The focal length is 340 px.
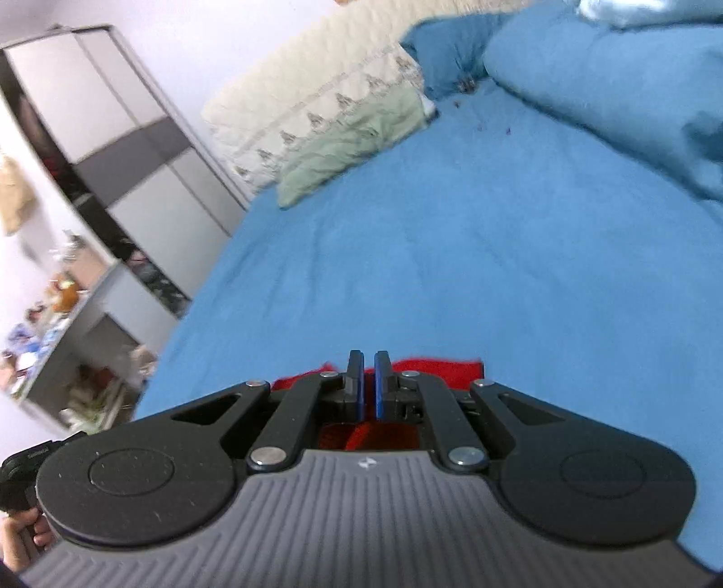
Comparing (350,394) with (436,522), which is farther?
(350,394)

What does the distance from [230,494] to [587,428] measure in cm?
7.5

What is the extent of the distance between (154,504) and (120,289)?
133.2 centimetres

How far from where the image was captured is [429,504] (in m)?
0.05

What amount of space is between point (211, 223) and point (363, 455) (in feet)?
6.21

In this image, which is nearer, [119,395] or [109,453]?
[109,453]

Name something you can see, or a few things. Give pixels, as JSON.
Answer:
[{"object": "sweater", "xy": [434, 369]}, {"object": "rolled blue duvet", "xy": [610, 82]}, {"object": "wardrobe", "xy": [136, 149]}]

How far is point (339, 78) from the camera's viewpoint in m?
1.23

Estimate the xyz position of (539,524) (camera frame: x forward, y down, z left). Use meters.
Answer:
(0.038, 0.037, -0.027)

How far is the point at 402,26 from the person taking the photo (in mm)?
1087

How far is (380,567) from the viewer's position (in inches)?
1.37

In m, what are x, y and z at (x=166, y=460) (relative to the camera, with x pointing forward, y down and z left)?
(0.051, 0.033, 0.040)

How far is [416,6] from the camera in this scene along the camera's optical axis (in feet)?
3.37

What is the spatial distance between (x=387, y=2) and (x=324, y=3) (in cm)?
28.2

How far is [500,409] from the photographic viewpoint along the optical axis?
0.08 metres

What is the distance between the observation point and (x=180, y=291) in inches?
50.89

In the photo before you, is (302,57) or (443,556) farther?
(302,57)

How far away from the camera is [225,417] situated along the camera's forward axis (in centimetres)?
7.2
